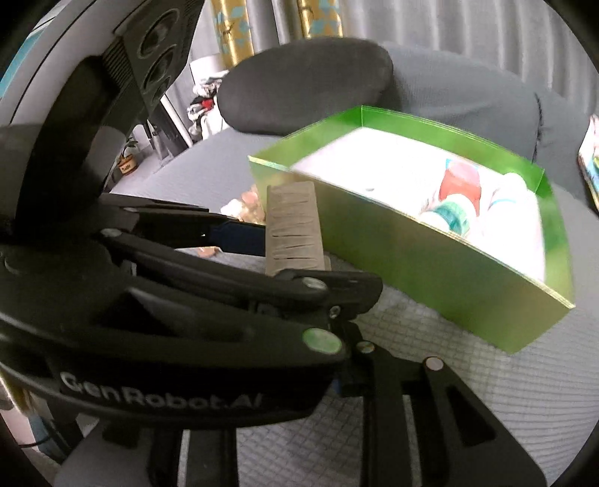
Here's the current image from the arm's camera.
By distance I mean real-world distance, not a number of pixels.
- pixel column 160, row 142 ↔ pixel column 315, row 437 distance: 214.5 centimeters.
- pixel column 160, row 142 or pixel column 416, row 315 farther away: Pixel column 160, row 142.
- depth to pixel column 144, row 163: 175.2 centimeters.
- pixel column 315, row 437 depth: 9.8 centimeters.
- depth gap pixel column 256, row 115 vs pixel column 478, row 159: 19.1 centimeters.
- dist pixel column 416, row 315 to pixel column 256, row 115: 42.6 centimeters.
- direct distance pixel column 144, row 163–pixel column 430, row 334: 243.7 centimeters.
